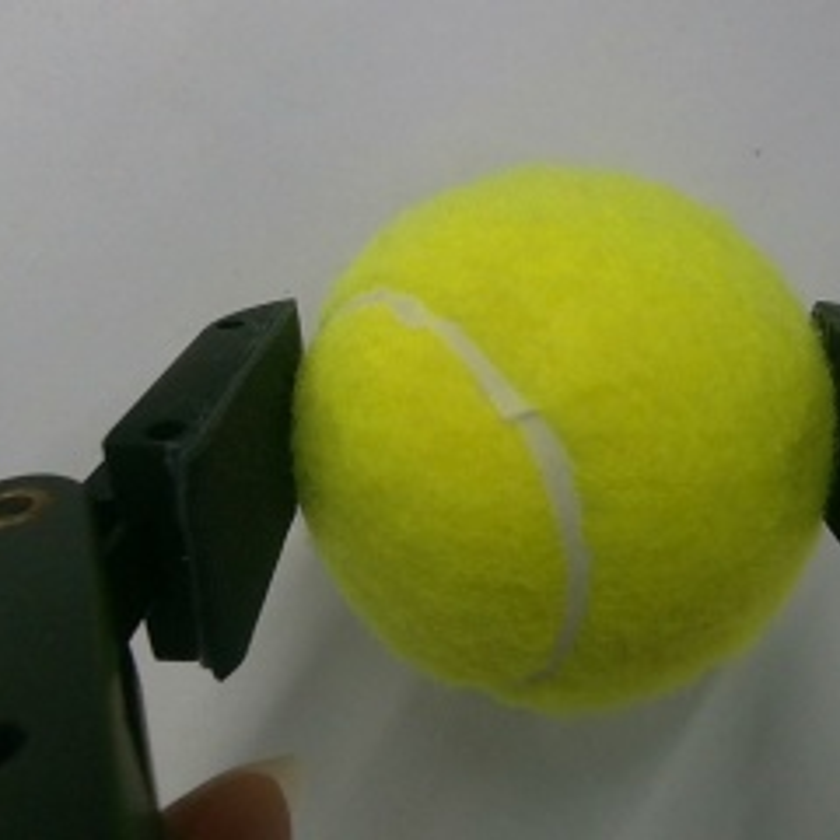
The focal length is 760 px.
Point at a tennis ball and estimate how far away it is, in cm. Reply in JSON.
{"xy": [561, 425], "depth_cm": 7.8}
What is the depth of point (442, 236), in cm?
9.0
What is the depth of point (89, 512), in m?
0.07
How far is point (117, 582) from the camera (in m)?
0.07
